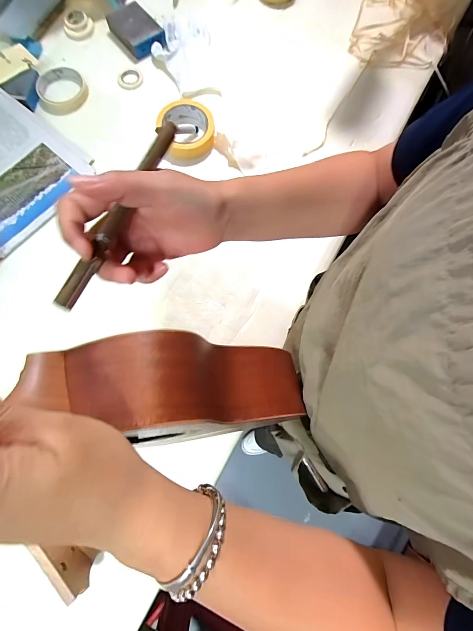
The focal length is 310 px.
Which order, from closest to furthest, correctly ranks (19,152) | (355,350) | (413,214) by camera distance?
(413,214), (355,350), (19,152)

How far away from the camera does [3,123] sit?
53.7 centimetres

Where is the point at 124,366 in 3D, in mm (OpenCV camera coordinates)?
(-69, 31, 187)

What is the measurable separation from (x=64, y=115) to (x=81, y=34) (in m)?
0.202

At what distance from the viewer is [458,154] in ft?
0.562

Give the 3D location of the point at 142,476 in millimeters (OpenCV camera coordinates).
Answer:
(-48, 83, 158)

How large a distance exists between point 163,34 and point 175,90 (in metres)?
0.125

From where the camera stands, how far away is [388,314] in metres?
0.177

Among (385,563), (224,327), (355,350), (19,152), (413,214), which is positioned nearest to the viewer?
(413,214)

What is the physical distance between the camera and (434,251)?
160 mm

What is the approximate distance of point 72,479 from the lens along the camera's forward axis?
5.25 inches

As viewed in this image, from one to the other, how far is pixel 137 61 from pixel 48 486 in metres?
0.735

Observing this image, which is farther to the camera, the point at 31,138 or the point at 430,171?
the point at 31,138

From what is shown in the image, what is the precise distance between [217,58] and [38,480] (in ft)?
2.359

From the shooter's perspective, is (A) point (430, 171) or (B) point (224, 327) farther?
(B) point (224, 327)

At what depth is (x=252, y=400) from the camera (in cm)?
27.9

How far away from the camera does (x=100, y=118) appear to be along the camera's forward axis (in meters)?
0.547

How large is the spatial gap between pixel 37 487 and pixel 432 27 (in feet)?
3.083

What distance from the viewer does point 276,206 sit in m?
0.266

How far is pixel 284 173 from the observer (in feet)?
0.937

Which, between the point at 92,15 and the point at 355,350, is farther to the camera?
the point at 92,15

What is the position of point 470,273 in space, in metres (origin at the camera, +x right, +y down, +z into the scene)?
(0.110, -0.020, 0.143)

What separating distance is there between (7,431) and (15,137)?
61.7 centimetres
